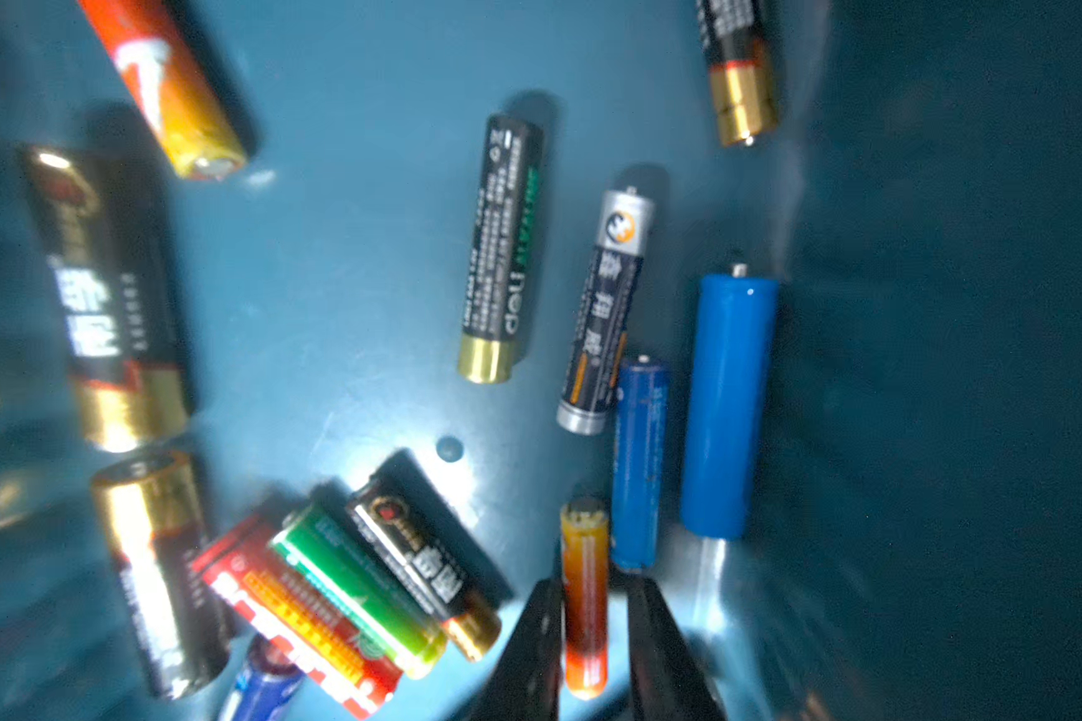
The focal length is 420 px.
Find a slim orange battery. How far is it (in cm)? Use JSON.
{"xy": [584, 639], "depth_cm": 8.9}
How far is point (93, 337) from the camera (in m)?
0.07
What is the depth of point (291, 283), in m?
0.08
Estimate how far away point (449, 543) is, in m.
0.09
